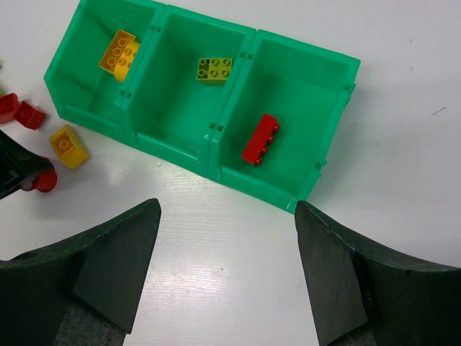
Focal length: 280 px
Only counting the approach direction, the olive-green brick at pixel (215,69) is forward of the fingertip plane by 264 mm.
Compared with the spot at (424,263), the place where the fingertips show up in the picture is higher.
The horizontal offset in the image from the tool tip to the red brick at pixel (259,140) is 32 mm to the right.
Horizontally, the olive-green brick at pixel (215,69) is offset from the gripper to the left.
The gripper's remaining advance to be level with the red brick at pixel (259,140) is 170 mm.
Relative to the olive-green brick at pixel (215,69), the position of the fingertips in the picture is lower.
